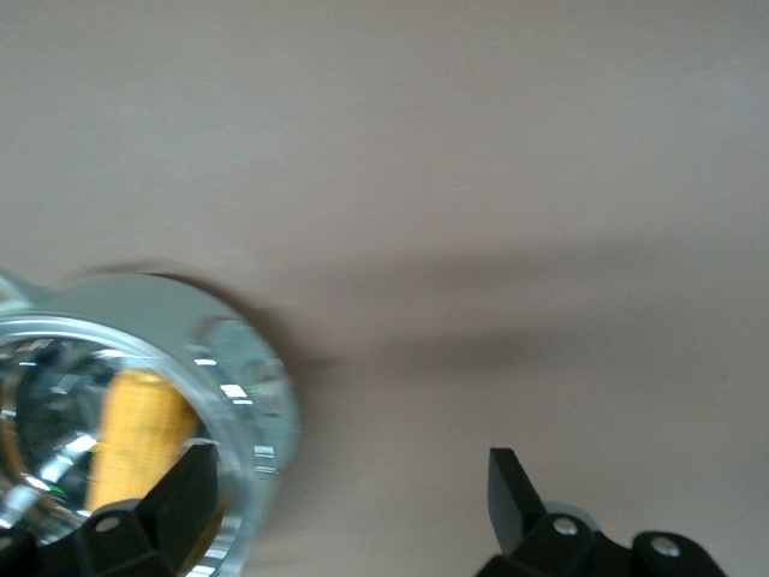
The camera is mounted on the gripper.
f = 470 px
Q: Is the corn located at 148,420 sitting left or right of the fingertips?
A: Left.
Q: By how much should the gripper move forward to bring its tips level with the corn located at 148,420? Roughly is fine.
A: 16 cm.
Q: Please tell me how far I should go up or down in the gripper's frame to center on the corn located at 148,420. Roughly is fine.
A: 5 cm down.
